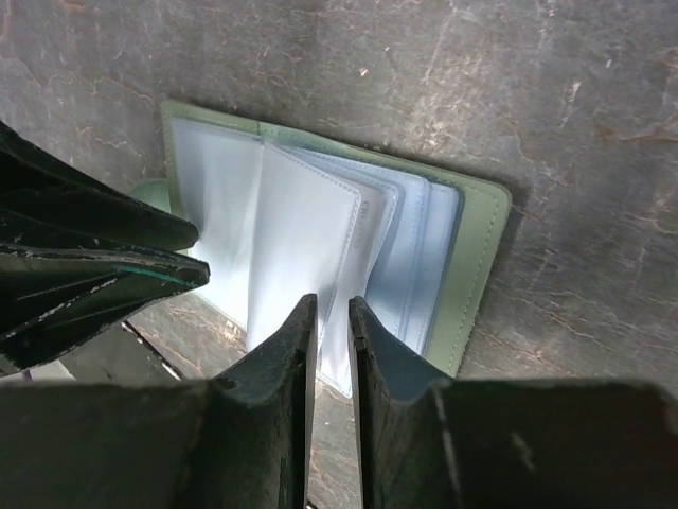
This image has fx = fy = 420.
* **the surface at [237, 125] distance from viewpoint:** 18 cm
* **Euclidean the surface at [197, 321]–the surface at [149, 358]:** 7 cm
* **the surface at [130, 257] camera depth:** 16 cm
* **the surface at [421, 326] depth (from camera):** 15 cm
